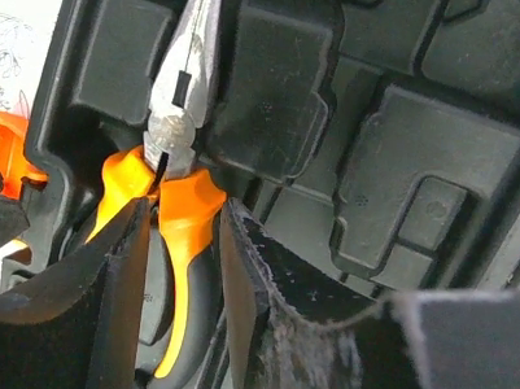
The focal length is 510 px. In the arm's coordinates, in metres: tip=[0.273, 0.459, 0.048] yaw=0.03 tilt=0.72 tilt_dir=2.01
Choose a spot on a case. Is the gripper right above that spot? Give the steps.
Case: at (402, 126)
Where the gripper would land: (196, 197)
Offset right in the image ≈ 0.058 m
Offset up in the image ≈ 0.025 m
Image right, in the arm's axes = (cos(yaw), sin(yaw)) = (cos(0.03), sin(0.03)) = (1.000, 0.030)
Image up, in the arm's axes = (-sin(yaw), cos(yaw)) = (-0.030, 1.000)
Move = offset right × image right + offset up × image up = 0.058 × (1.000, 0.030) + 0.025 × (-0.030, 1.000) = (0.057, 0.027) m
Target = tip + move = (0.273, 0.459) + (0.057, 0.027) = (0.330, 0.486) m
Distance to move = √(0.057² + 0.027²) = 0.063 m
Lined up (within 0.02 m)? 0.063 ≥ 0.02, so no
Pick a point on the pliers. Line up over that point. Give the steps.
Pliers: at (160, 171)
Where the gripper would land: (196, 197)
Offset right in the image ≈ -0.012 m
Offset up in the image ≈ 0.007 m
Image right, in the arm's axes = (cos(yaw), sin(yaw)) = (cos(0.03), sin(0.03)) = (1.000, 0.030)
Image up, in the arm's axes = (-sin(yaw), cos(yaw)) = (-0.030, 1.000)
Move = offset right × image right + offset up × image up = -0.012 × (1.000, 0.030) + 0.007 × (-0.030, 1.000) = (-0.012, 0.007) m
Target = tip + move = (0.273, 0.459) + (-0.012, 0.007) = (0.261, 0.466) m
Distance to move = √((-0.012)² + 0.007²) = 0.014 m
Lined up to begin with (within 0.02 m)? 0.014 < 0.02, so yes
